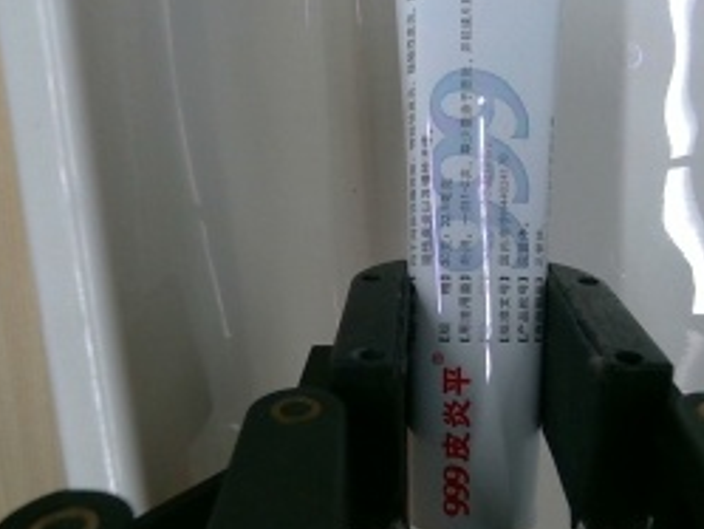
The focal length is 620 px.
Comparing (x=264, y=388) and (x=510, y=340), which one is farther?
(x=264, y=388)

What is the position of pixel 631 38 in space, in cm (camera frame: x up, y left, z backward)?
(6.3, -7.8, -16.5)

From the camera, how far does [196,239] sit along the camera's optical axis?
19.4 centimetres

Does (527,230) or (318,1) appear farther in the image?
(318,1)

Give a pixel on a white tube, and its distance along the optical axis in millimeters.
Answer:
(479, 193), 89 millimeters

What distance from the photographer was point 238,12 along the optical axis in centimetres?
18.1

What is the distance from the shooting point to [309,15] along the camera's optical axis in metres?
0.179

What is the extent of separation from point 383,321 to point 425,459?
2.6 cm

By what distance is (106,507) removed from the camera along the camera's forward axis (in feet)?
0.201

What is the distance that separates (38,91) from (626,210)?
0.178m

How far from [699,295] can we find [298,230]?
0.122 meters

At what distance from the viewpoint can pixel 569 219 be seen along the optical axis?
0.175 meters

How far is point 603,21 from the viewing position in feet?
0.542

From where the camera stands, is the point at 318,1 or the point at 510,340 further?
the point at 318,1

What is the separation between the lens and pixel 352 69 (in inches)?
7.09

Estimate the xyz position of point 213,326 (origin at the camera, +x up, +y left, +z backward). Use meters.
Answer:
(-0.020, 0.043, -0.198)

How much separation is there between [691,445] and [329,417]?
3.9 centimetres

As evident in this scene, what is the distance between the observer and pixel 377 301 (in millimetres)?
90
